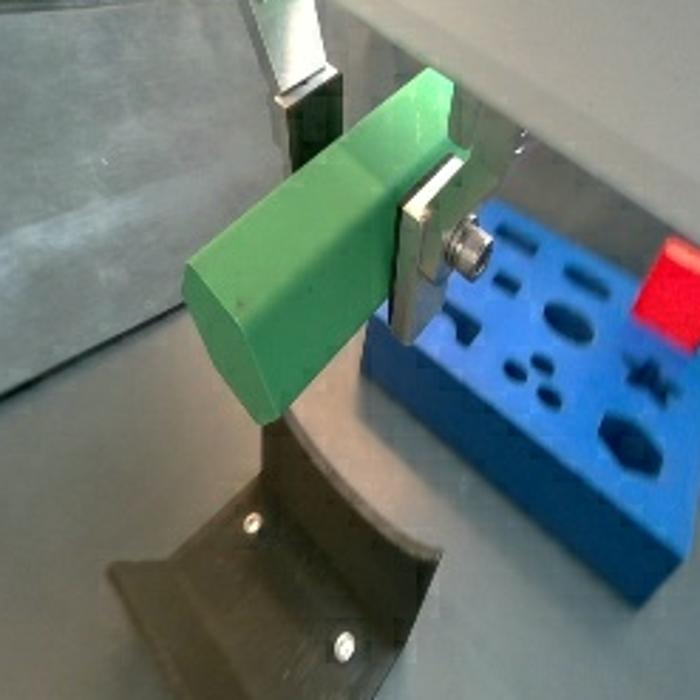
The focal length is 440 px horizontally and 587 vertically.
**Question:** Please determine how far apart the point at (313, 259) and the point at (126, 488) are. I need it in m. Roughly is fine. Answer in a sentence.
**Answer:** The straight-line distance between the point at (313, 259) and the point at (126, 488) is 0.23 meters.

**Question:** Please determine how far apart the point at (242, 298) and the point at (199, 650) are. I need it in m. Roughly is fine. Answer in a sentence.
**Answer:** The straight-line distance between the point at (242, 298) and the point at (199, 650) is 0.17 meters.

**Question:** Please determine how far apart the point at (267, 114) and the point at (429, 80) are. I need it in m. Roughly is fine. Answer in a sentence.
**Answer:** The straight-line distance between the point at (267, 114) and the point at (429, 80) is 0.35 meters.

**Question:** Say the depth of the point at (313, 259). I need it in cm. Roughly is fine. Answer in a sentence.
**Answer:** The distance between the lens and the point at (313, 259) is 11 centimeters.

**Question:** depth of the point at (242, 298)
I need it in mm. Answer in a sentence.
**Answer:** The distance between the lens and the point at (242, 298) is 105 millimeters.

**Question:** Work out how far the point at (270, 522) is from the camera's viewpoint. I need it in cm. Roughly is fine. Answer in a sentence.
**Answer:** The point at (270, 522) has a depth from the camera of 27 centimeters.

